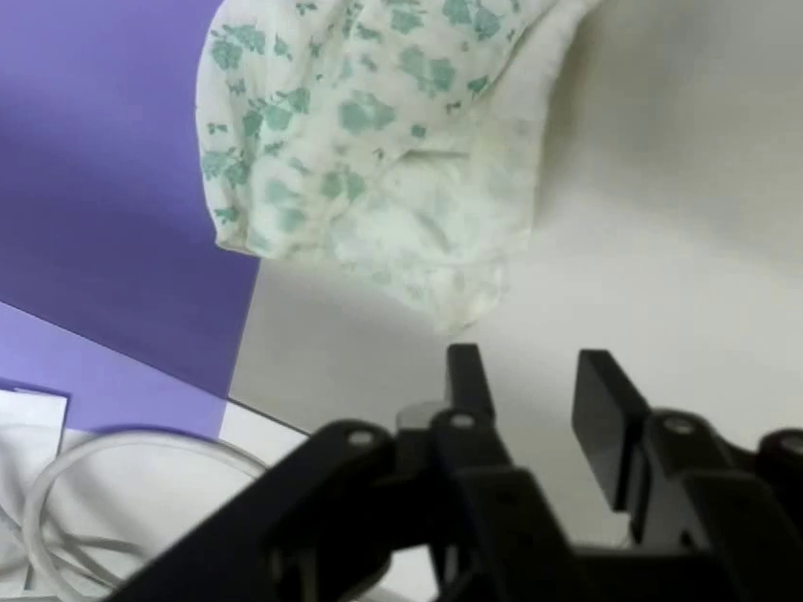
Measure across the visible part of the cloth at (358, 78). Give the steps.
Real size ≈ 18.2 cm
Edges: (212, 24), (541, 146)
Size in the image = √((541 − 212)² + (146 − 24)²) = 351 px
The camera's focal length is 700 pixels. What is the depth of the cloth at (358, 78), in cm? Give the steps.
Depth = focal length × real size / size in the image = 700 × 18.2 / 351 = 36.3 cm
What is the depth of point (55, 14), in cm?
32.9
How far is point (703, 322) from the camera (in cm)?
45.5
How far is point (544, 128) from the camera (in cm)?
38.8
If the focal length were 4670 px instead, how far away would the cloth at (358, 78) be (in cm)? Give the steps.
Depth = focal length × real size / size in the image = 4670 × 18.2 / 351 = 242.1 cm
